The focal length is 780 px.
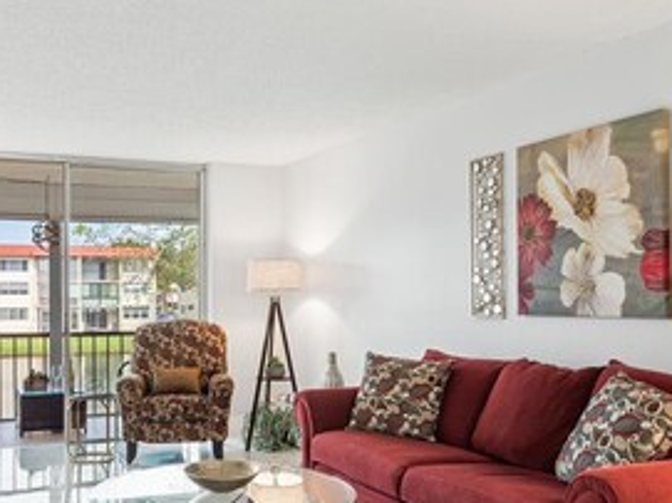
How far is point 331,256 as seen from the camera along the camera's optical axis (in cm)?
647

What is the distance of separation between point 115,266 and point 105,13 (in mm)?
3773

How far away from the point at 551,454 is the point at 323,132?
3.10 m

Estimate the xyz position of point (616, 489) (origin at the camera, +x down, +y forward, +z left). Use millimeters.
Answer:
(767, 2609, -880)

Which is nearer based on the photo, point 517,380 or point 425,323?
point 517,380

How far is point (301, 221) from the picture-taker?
6.98 meters

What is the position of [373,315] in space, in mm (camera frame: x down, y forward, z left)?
(486, 5859, -252)

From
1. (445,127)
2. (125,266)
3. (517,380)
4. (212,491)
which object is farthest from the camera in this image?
(125,266)

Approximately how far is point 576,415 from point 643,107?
4.74ft

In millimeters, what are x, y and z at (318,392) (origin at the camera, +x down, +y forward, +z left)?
(816, 4479, 112)

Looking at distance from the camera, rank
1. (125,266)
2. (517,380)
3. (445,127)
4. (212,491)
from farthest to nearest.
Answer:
(125,266) → (445,127) → (517,380) → (212,491)

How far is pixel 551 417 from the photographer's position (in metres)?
3.60

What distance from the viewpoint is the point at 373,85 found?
464 cm

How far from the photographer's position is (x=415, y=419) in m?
4.11

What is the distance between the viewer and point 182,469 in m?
3.51

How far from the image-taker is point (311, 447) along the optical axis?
432 centimetres

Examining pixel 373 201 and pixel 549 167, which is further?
pixel 373 201

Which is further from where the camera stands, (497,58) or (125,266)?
(125,266)

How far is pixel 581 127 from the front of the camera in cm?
418

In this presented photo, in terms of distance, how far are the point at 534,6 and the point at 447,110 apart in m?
1.68

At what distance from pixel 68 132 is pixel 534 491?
4035 mm

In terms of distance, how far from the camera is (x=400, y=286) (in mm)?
5551

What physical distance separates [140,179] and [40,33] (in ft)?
11.4
